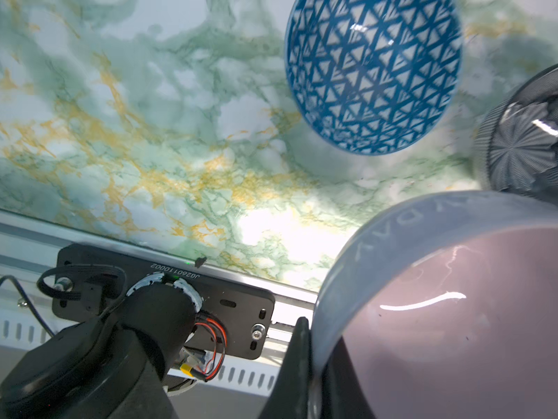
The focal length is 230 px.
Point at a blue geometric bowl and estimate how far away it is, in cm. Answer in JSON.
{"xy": [374, 54], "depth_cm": 19.3}
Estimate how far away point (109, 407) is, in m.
0.128
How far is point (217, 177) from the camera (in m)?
0.217
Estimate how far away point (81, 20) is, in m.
0.186
